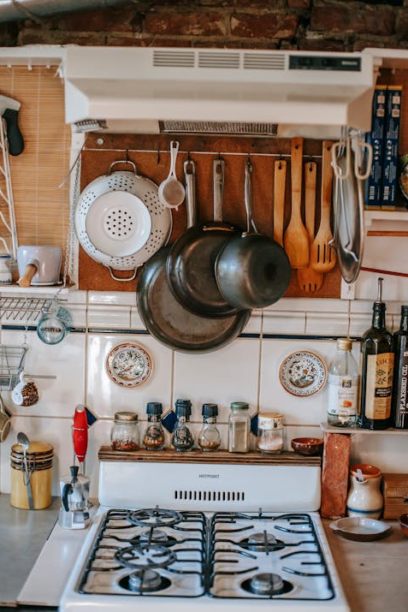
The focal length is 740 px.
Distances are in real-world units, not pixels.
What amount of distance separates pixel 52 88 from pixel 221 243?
68 centimetres

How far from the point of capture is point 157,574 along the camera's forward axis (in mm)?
1747

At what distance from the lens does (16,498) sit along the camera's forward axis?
219 cm

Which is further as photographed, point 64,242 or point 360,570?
point 64,242

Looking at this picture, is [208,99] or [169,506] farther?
[169,506]

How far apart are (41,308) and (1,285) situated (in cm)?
18

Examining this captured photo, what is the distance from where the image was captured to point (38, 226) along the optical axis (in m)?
2.23

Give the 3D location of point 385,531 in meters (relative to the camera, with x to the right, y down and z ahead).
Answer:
(0.50, 0.62, 2.03)

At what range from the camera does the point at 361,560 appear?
1.90 m

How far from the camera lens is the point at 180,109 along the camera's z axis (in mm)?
1651

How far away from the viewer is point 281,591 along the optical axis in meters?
1.70

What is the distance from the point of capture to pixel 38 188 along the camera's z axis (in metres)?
2.22

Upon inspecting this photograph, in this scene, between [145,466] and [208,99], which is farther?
[145,466]

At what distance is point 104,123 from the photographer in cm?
183

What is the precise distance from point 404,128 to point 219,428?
1.04 meters

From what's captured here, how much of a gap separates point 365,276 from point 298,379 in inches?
14.6

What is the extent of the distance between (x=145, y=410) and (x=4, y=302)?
21.3 inches

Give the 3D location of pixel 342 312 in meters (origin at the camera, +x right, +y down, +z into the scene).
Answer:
(0.42, 0.02, 2.22)

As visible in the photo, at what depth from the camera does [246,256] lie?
79.1 inches

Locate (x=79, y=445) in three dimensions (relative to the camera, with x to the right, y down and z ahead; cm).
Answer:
(-37, 41, 218)

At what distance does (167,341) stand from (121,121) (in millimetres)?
666
